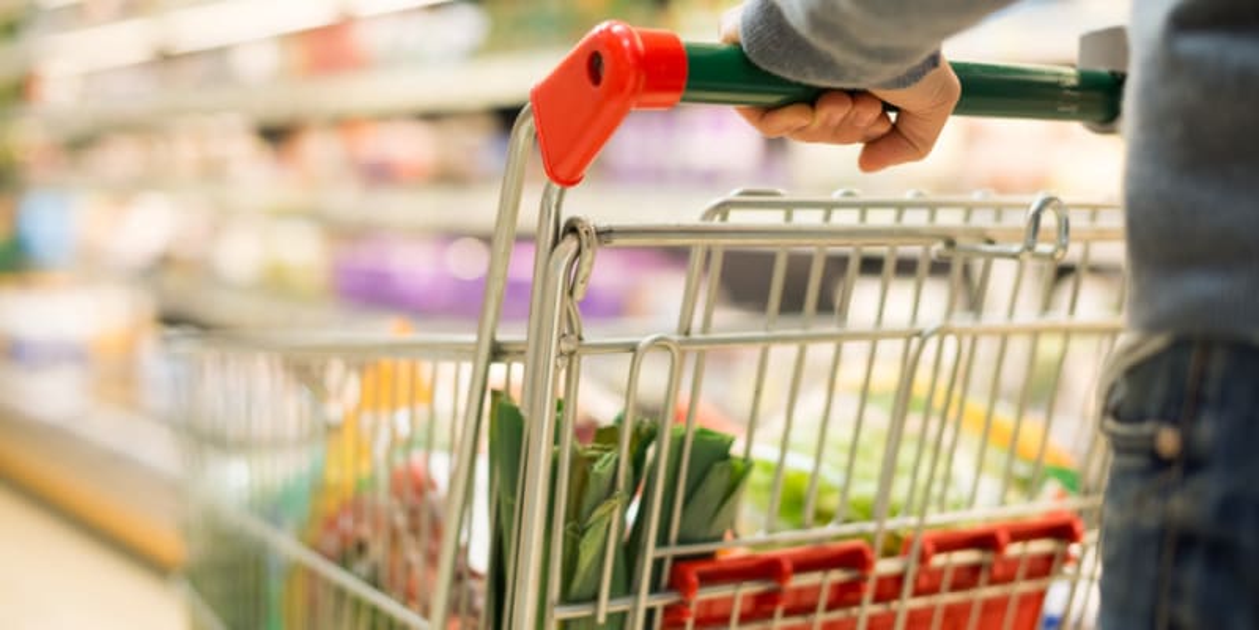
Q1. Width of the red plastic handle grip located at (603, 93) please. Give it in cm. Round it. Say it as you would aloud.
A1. six centimetres

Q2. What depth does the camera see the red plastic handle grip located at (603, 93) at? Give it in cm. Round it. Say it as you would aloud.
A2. one hundred twenty-one centimetres

